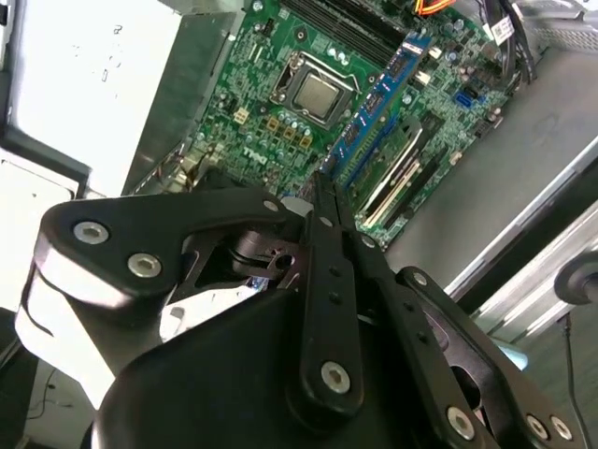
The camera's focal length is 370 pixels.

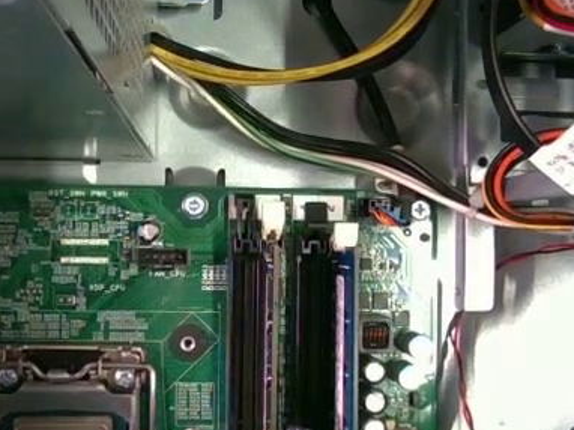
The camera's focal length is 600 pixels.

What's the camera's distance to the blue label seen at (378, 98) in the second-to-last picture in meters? 0.170 metres.
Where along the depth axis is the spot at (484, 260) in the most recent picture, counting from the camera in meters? 0.206 metres.
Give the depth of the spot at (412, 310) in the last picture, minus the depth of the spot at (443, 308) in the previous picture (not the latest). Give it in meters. 0.084 metres.
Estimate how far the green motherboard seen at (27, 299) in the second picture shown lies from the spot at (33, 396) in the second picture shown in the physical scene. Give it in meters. 0.030 metres.
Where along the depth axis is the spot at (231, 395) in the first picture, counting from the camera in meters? 0.061 metres.
